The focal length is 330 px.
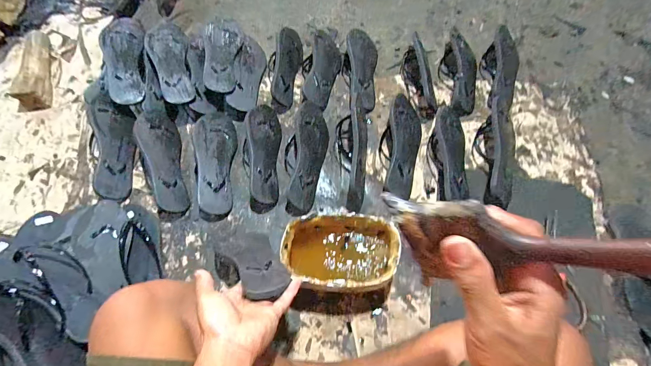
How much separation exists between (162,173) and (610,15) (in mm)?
1140

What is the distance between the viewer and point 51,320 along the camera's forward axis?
1.547 feet

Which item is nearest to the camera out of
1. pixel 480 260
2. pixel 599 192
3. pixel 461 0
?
pixel 480 260

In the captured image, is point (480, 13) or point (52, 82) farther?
point (480, 13)

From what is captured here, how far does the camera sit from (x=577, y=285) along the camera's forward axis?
568mm

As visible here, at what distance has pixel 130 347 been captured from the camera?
0.347 m

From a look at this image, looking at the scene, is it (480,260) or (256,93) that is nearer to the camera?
(480,260)

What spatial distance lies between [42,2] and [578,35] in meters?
1.410

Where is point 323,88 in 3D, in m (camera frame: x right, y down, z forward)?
(-0.005, -0.216, 0.743)

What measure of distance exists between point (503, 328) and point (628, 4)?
3.515 feet

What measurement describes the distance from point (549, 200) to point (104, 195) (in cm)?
86.4

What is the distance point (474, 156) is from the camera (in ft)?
2.275

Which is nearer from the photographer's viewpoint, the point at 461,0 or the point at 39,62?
the point at 39,62

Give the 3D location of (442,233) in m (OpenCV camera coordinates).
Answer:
(0.082, 0.036, 0.228)

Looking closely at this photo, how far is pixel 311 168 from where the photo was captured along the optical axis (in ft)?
2.175

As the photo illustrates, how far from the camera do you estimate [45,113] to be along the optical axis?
745 millimetres

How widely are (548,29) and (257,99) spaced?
0.766 meters

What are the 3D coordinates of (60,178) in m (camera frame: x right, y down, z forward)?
(-0.558, -0.009, 0.687)

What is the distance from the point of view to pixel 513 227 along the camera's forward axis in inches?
8.48

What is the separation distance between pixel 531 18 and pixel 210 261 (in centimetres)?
98.8

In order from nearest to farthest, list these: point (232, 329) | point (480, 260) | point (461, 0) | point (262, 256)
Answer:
point (480, 260), point (232, 329), point (262, 256), point (461, 0)

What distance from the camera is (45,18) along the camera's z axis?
866mm

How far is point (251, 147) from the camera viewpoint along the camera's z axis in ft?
2.150
